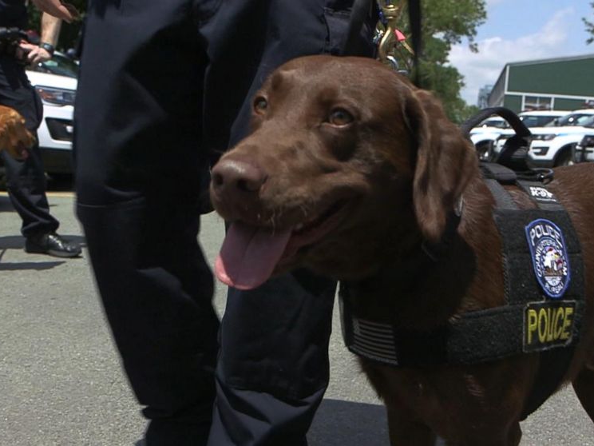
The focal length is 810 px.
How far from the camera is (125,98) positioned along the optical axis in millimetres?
2120

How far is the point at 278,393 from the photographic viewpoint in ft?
6.87

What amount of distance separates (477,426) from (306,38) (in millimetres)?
1038

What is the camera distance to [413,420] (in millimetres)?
2194

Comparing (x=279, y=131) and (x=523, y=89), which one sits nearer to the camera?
(x=279, y=131)

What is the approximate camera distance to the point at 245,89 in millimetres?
2077

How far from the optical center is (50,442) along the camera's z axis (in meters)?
2.98

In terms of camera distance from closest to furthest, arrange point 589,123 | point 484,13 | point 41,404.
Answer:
1. point 41,404
2. point 589,123
3. point 484,13

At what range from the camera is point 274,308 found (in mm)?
2059

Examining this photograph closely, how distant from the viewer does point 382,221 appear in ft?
6.22

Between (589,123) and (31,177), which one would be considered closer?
(31,177)

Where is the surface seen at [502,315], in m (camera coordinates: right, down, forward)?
(0.50, 0.22, 1.96)

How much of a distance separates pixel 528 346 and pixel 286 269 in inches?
26.1

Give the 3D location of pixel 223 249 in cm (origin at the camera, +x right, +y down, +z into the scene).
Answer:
(-16, 6, 178)

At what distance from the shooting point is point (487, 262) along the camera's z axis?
2.00 m

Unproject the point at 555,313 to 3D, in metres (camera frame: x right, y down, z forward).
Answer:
(0.65, 0.23, 2.05)

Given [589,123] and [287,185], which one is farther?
[589,123]

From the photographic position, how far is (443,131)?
1.87 metres

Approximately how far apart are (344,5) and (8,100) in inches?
183

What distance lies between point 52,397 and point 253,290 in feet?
5.67

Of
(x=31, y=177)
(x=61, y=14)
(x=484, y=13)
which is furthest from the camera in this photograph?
(x=484, y=13)

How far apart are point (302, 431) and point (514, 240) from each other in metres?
0.74

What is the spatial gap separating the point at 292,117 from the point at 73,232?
5795 millimetres
